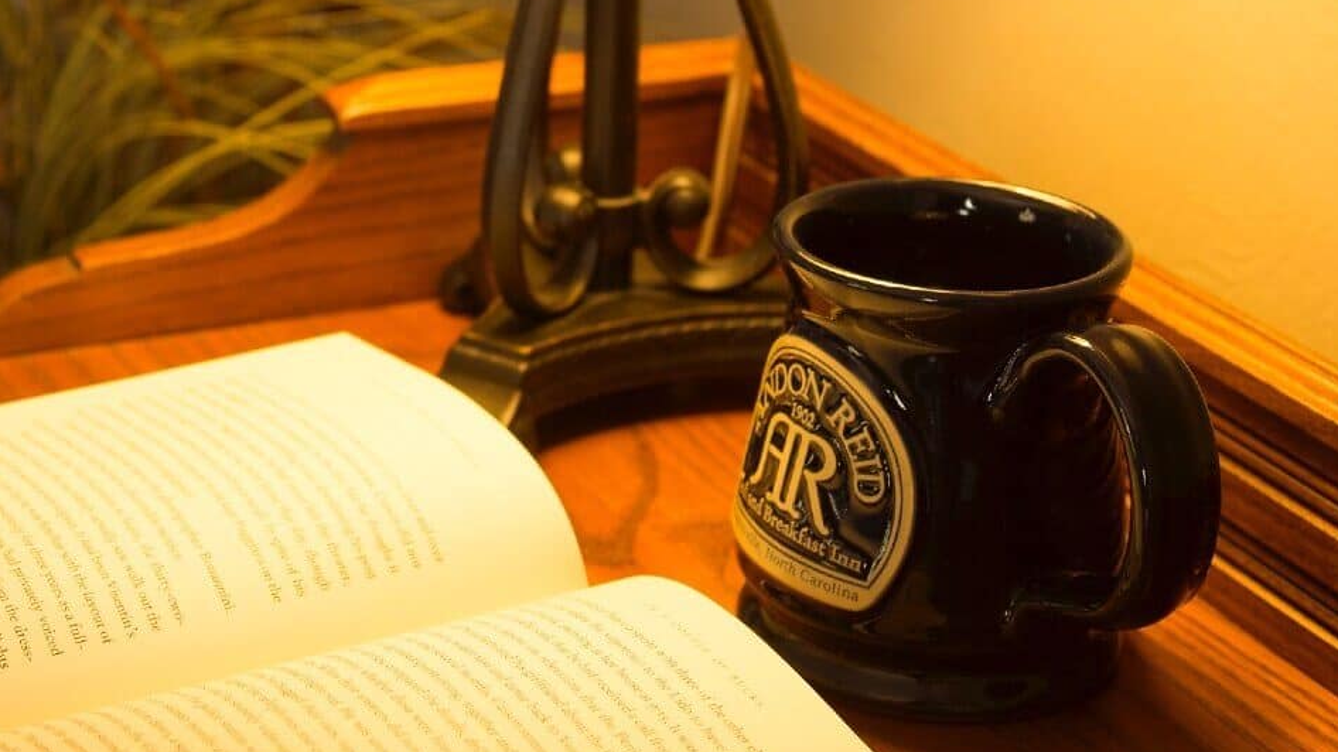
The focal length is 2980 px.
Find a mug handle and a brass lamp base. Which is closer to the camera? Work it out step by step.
Mug handle: pixel (1149, 478), depth ≈ 61.1 cm
Brass lamp base: pixel (610, 347), depth ≈ 81.2 cm
Compare the depths: 61.1 < 81.2
Answer: mug handle
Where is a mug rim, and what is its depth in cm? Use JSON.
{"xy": [955, 294], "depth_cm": 63.0}
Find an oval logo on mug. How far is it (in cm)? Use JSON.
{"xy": [823, 479], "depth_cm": 66.1}
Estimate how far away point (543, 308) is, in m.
0.809
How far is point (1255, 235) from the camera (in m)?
0.792
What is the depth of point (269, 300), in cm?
89.5
